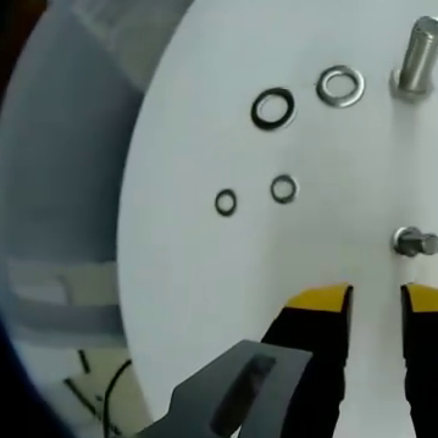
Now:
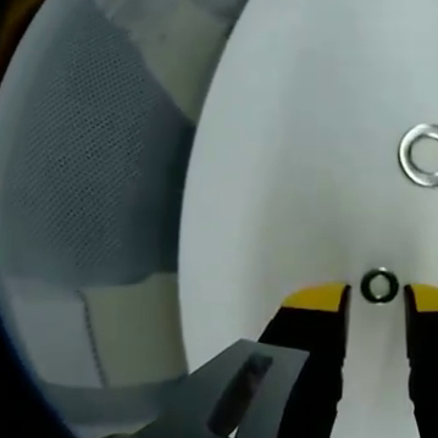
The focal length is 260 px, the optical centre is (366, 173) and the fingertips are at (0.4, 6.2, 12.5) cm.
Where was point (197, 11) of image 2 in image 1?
[155, 15]
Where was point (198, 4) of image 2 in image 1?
[159, 8]
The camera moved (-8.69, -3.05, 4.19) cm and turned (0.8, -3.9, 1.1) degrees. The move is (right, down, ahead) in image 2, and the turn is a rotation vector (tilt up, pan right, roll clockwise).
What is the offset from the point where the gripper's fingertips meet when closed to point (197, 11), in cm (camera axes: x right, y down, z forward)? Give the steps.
In image 1: (155, 15)
Lens distortion: too large to triangulate
Estimated depth ≈ 15.2 cm
Right of the camera ≈ -14.3 cm
Down from the camera ≈ -13.7 cm
Offset = (right, down, depth) - fingertips = (-14.3, -13.7, 15.2) - (0.4, 6.2, 12.5) = (-14.7, -19.9, 2.7) cm
Between the fingers? no
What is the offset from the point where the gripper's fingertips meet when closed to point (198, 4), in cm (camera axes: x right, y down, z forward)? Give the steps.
In image 1: (159, 8)
Lens distortion: too large to triangulate
Estimated depth ≈ 15.0 cm
Right of the camera ≈ -14.3 cm
Down from the camera ≈ -14.4 cm
Offset = (right, down, depth) - fingertips = (-14.3, -14.4, 15.0) - (0.4, 6.2, 12.5) = (-14.7, -20.6, 2.5) cm
Between the fingers? no
